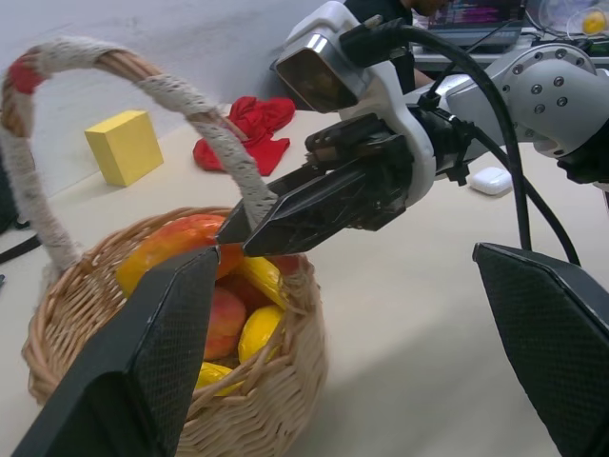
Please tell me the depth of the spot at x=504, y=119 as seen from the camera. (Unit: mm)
192

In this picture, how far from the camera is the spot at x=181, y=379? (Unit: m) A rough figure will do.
0.07

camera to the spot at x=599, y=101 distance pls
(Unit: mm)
217

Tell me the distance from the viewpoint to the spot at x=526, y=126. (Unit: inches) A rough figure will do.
9

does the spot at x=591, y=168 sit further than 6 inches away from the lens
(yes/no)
Yes.

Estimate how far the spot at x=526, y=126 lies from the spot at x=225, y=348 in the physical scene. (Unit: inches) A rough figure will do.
10

